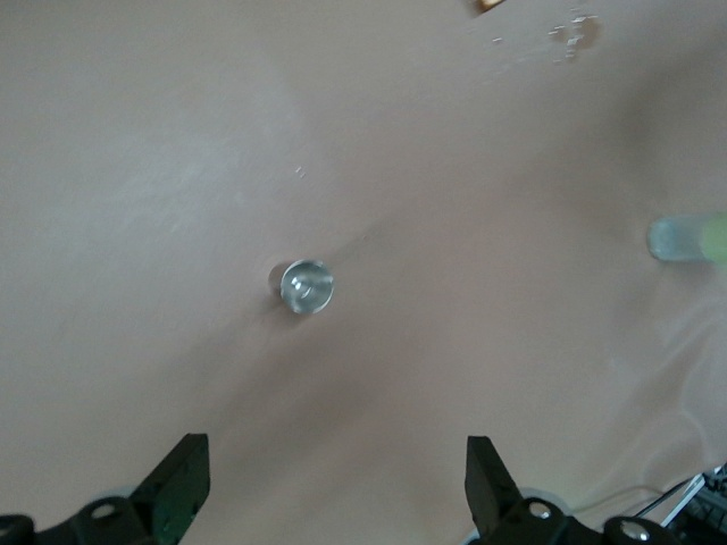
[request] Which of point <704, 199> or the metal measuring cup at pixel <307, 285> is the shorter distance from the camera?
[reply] The metal measuring cup at pixel <307, 285>
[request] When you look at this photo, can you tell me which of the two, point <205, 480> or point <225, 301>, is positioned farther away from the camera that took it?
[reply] Point <225, 301>
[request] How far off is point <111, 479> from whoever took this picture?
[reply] Roughly 456 mm
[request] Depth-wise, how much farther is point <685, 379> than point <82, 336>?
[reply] Roughly 301 mm
